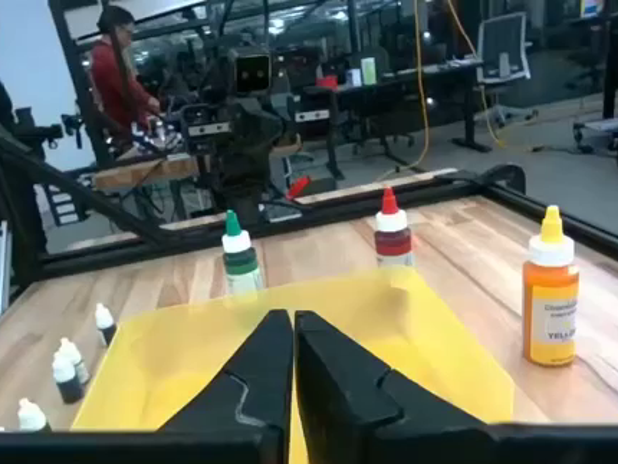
> Left/right offset of the orange bottle at (549, 270) with respect to the end effector? Round it.
To line the gripper up with the orange bottle at (549, 270), it needs to move 0.19 meters to the right.
> Would a 0.4 meters advance of the TCP along its approach vector fall short of the orange bottle at (549, 270)? Yes or no?
No.
